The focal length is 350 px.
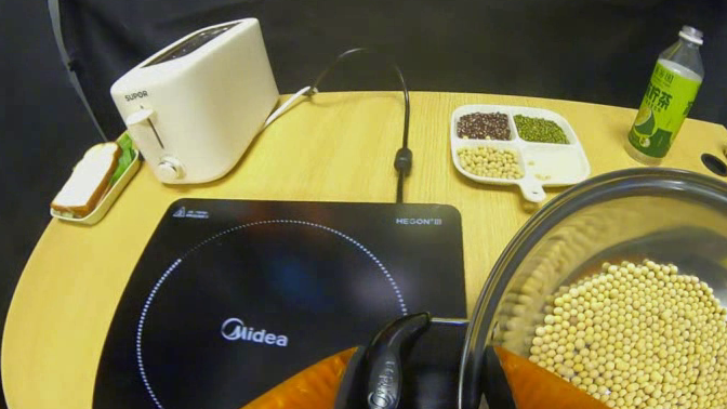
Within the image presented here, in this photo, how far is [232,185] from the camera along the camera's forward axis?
0.400m

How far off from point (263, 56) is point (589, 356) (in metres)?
0.538

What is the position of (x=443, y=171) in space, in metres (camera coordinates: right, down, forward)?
(0.087, -0.042, 0.374)

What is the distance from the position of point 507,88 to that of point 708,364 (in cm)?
55.9

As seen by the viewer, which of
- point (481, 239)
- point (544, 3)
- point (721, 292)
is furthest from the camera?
point (544, 3)

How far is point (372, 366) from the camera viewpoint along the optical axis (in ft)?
0.406

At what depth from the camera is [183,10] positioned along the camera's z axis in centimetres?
47.9

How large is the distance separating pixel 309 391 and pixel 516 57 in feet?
1.950

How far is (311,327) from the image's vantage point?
211mm

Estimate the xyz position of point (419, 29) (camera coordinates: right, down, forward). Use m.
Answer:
(0.076, -0.320, 0.488)

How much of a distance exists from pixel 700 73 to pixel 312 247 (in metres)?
0.462

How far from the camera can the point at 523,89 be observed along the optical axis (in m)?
0.536

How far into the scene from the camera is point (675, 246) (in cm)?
17.0

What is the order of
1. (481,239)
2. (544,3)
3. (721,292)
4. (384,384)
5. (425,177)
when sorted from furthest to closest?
(544,3) → (425,177) → (481,239) → (721,292) → (384,384)

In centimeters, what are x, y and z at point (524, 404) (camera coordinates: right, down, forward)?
(4.4, 6.9, 7.9)

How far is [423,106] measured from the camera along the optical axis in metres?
0.484

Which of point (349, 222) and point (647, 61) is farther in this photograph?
point (647, 61)

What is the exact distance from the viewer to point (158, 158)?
36.5cm

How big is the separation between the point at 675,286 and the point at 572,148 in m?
0.245

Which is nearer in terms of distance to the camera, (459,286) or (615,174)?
(615,174)

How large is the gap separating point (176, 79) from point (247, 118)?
0.144 metres

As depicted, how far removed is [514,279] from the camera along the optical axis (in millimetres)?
147

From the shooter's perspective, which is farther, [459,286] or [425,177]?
[425,177]
